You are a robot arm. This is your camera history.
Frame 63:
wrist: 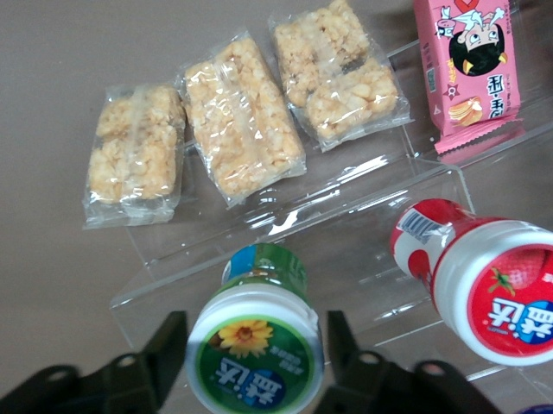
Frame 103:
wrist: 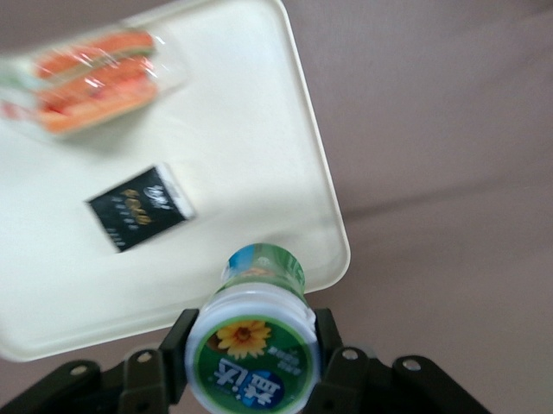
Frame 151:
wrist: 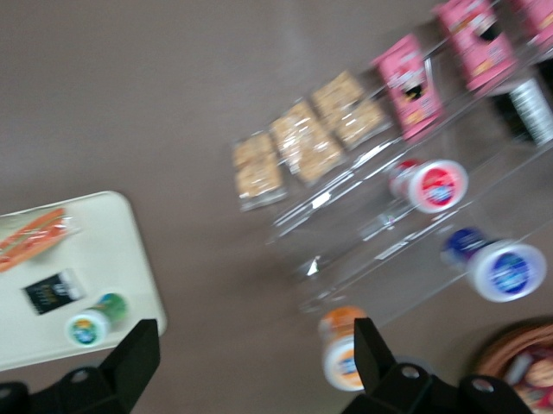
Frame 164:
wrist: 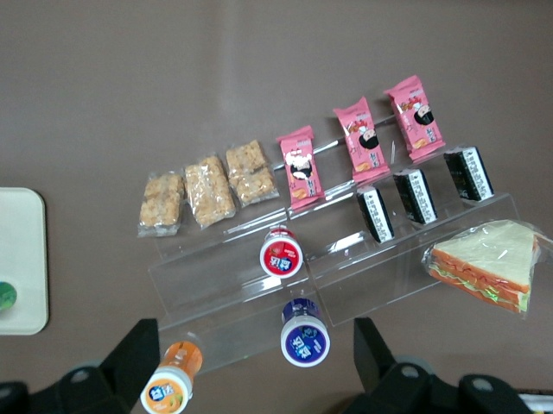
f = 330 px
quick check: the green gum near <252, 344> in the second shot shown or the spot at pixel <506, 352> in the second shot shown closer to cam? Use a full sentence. Comparing the green gum near <252, 344> in the second shot shown with the spot at pixel <506, 352> in the second shot shown, the nearer to the camera is the green gum near <252, 344> in the second shot shown.
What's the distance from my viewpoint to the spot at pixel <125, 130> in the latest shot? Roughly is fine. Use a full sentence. Measured from the camera, the spot at pixel <125, 130> in the latest shot is 0.58 m away.
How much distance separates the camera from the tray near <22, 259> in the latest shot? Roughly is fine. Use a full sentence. Relative to the camera, the tray near <22, 259> in the latest shot sits at a depth of 0.60 m.
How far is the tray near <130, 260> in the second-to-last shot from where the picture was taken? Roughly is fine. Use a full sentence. From the look of it, the tray near <130, 260> in the second-to-last shot is 0.56 m from the camera.
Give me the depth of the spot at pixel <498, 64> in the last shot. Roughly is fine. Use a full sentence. Along the camera's viewing axis, the spot at pixel <498, 64> in the last shot is 0.57 m out.
